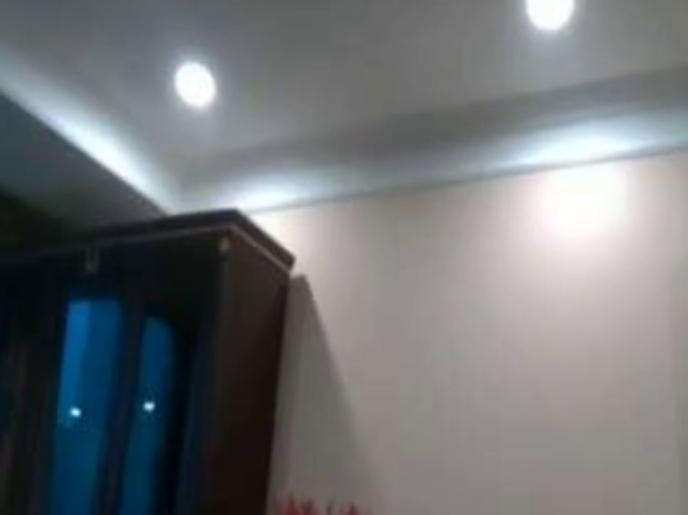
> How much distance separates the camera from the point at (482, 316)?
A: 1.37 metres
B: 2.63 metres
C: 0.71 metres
B: 2.63 metres
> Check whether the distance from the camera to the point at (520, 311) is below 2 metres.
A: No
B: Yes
A: No
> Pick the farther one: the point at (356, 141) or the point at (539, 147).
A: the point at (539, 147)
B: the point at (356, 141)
B: the point at (356, 141)
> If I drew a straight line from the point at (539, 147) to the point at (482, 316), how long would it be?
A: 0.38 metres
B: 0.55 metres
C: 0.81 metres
B: 0.55 metres
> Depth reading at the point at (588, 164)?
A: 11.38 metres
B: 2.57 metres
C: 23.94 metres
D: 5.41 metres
B: 2.57 metres
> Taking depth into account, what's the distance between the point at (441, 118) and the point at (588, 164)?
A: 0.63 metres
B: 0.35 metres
A: 0.63 metres
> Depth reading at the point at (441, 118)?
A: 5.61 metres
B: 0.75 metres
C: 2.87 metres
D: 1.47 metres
C: 2.87 metres
